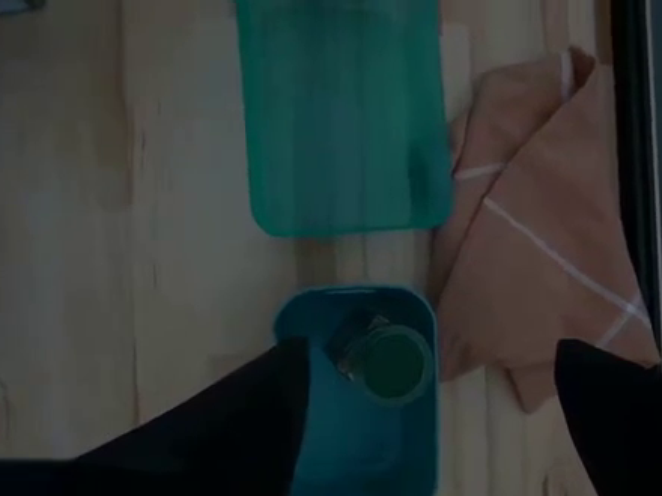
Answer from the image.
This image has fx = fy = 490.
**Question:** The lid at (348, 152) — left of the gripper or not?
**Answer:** yep

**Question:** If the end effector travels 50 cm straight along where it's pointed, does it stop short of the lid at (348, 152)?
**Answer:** nope

